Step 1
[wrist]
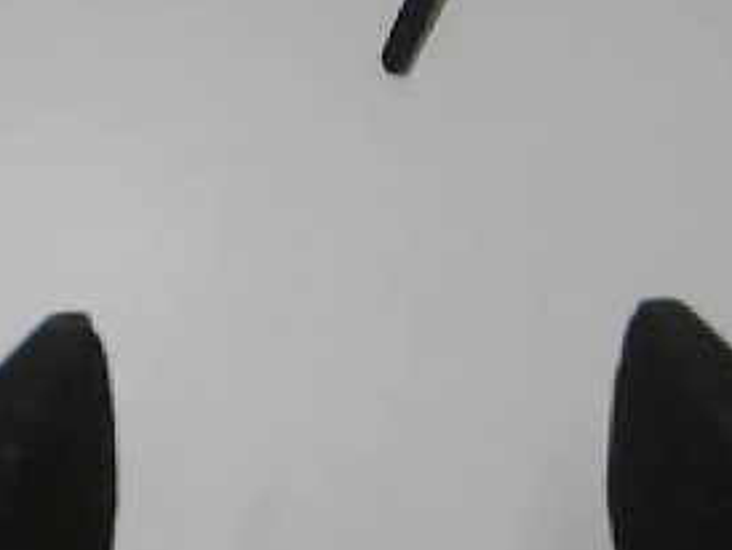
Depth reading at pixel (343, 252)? 34.5 cm
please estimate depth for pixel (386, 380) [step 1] 33.3 cm
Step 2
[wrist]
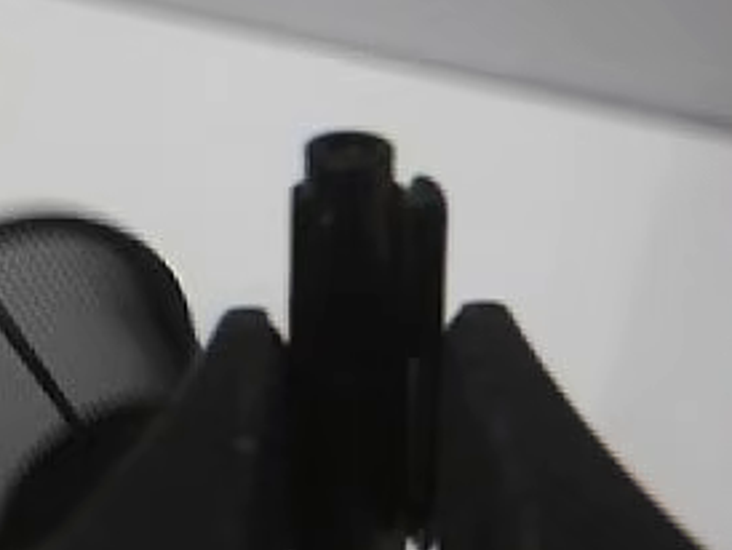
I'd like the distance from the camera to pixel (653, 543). 8.3 cm
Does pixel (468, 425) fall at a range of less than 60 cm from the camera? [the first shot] Yes
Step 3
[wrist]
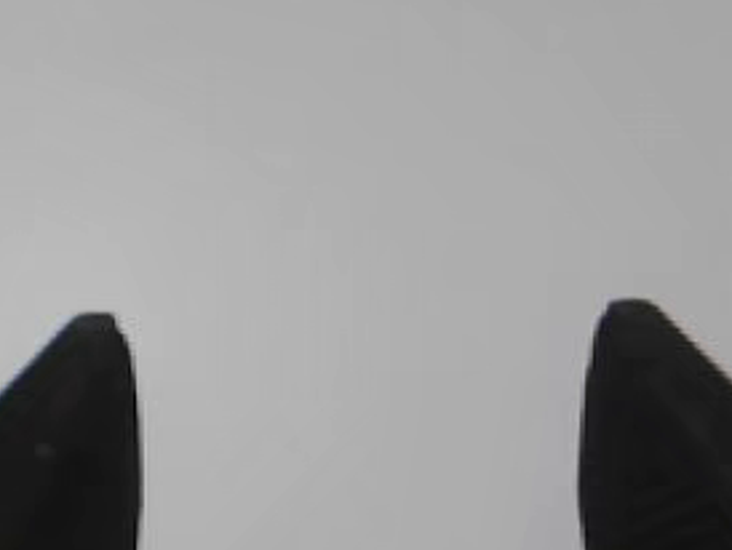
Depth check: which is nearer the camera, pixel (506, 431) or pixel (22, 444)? Pixel (22, 444)
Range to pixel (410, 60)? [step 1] 36.6 cm
